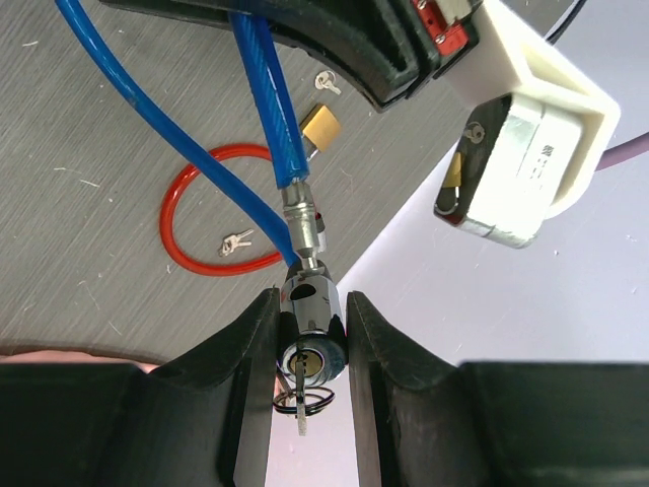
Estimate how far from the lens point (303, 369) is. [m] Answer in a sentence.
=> The range from the camera to point (303, 369) is 0.124 m.
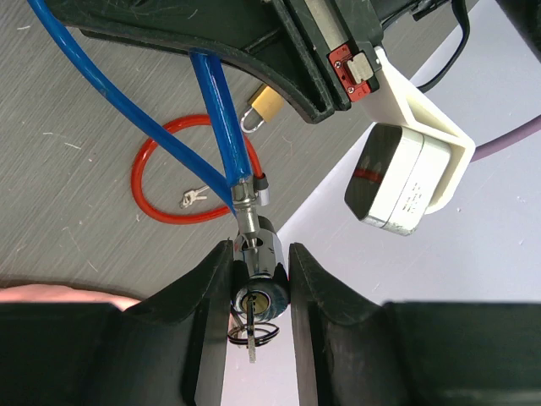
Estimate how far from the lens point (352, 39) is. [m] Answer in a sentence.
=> The range from the camera to point (352, 39) is 0.113 m.
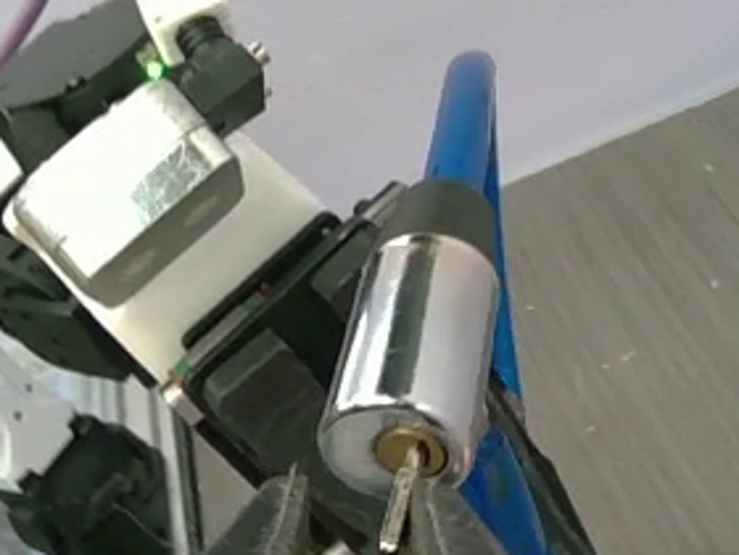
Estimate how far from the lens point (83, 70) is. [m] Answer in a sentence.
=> The range from the camera to point (83, 70) is 0.281 m.
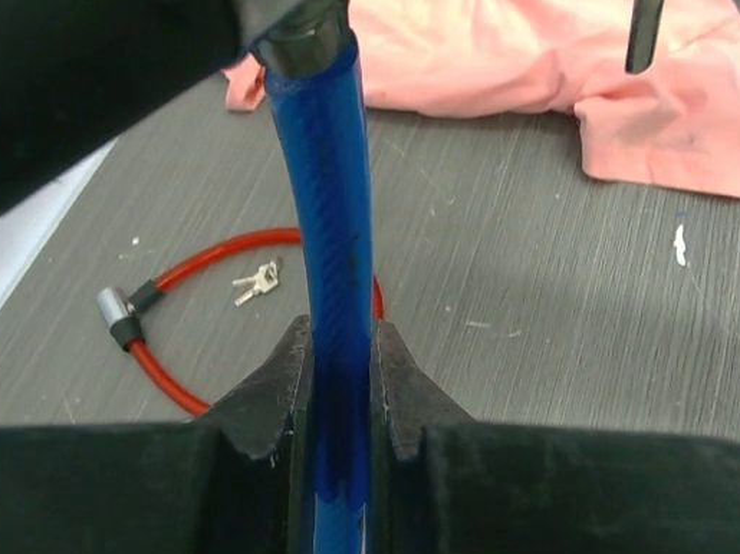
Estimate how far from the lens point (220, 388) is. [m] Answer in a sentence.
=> The range from the camera to point (220, 388) is 0.432 m.
